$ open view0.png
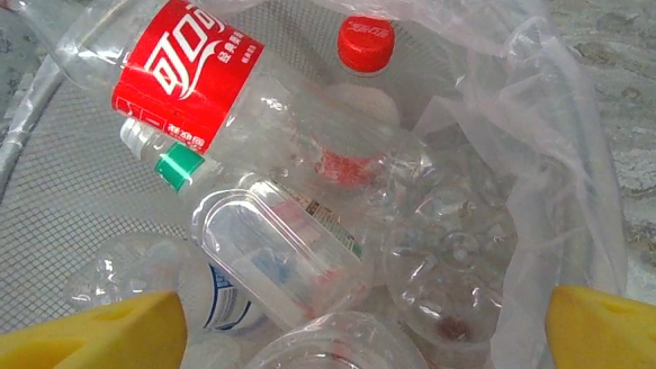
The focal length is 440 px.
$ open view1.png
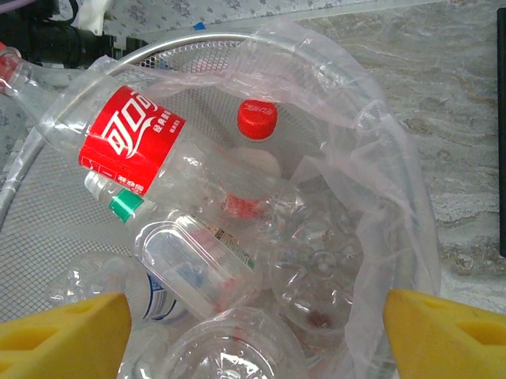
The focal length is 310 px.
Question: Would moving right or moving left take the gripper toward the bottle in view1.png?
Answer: left

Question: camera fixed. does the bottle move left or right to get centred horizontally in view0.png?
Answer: right

